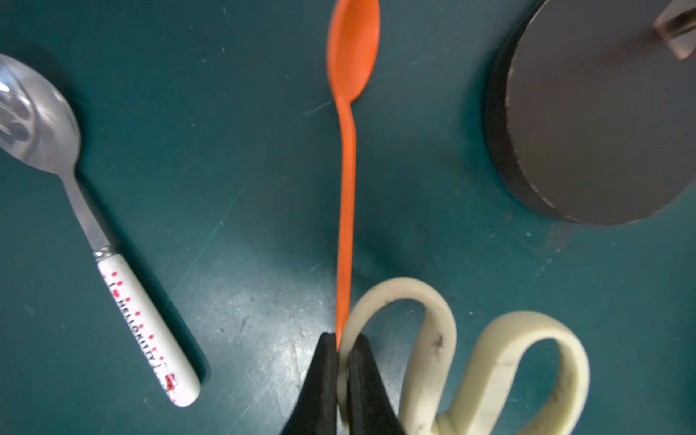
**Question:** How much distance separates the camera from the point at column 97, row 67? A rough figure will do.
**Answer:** 121 millimeters.

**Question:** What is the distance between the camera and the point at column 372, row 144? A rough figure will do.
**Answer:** 133 millimeters.

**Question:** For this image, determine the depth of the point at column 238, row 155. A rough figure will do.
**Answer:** 129 millimeters.

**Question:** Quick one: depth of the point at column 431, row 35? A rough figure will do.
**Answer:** 131 millimeters.

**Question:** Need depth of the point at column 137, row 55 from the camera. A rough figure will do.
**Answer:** 122 millimeters.

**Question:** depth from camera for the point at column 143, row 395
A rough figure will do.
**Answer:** 134 millimeters.

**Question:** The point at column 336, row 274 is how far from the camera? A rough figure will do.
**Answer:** 137 millimeters.

